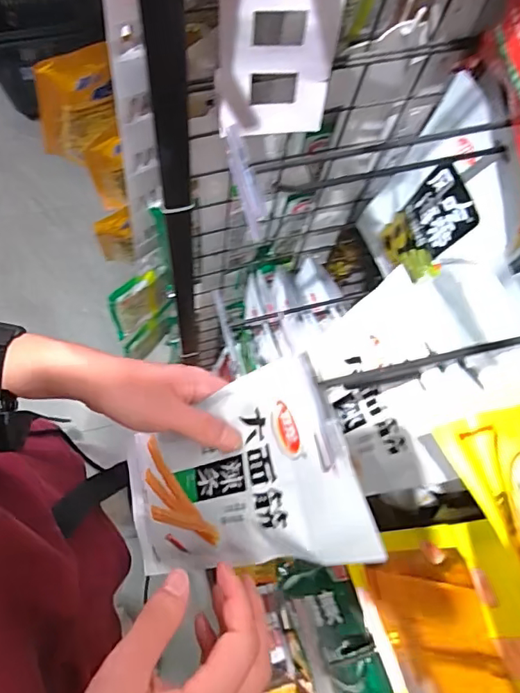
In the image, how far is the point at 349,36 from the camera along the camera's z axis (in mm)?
400

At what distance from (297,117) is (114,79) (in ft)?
0.535

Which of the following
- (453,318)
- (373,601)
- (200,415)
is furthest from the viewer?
(373,601)

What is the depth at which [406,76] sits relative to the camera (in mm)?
459

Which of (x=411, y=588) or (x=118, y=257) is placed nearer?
(x=411, y=588)

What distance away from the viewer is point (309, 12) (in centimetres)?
33.0

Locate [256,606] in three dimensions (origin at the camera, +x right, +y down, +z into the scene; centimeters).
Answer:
(-0.7, 16.6, 36.8)

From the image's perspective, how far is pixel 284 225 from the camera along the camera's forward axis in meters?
0.672

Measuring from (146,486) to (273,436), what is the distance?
15.5 cm

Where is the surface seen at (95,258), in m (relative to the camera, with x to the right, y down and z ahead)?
(-0.587, -0.318, 1.657)

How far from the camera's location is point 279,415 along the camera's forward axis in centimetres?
37.0

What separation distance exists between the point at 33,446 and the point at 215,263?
35.0cm

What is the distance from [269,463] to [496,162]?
12.75 inches

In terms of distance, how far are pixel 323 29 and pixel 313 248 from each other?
43.1cm

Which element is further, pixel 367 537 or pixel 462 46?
pixel 462 46

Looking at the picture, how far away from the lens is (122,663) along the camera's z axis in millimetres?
320

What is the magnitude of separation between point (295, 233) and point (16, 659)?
1.826 ft

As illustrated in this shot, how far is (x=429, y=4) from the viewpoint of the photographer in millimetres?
386

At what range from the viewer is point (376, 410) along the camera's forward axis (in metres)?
0.395

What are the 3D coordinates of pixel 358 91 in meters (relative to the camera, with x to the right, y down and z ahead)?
(0.095, -0.250, 0.458)

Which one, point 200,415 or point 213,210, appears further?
point 213,210

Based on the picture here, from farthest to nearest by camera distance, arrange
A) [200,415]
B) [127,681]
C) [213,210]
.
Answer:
[213,210]
[200,415]
[127,681]

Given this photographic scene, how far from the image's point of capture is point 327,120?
491 mm
